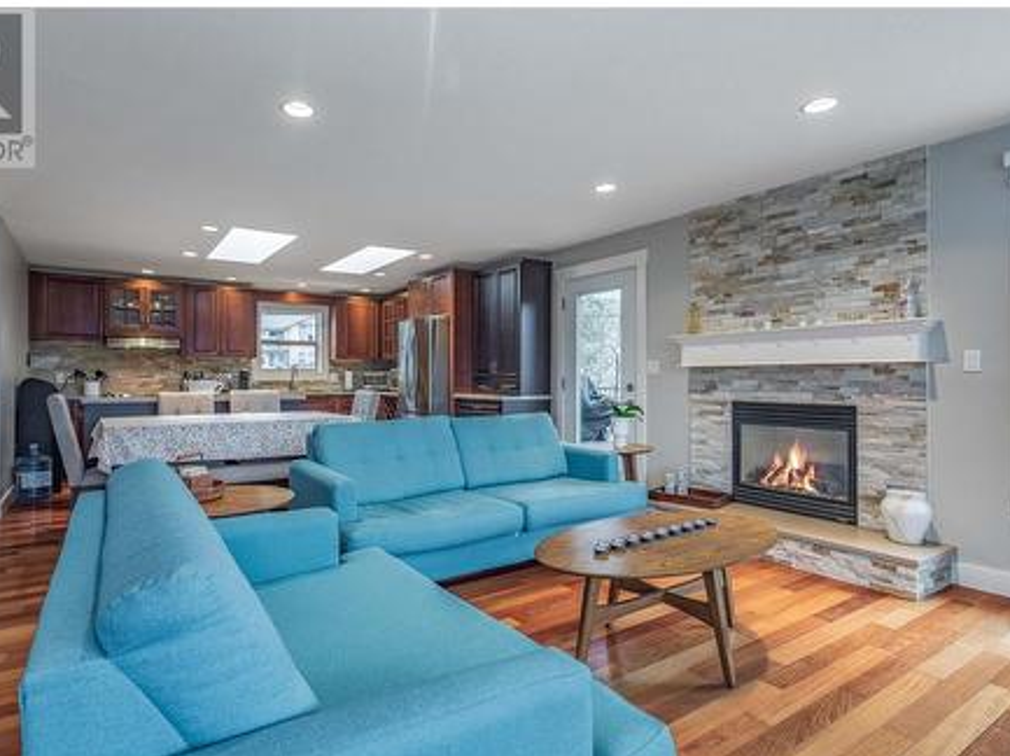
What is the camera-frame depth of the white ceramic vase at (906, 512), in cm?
318.2
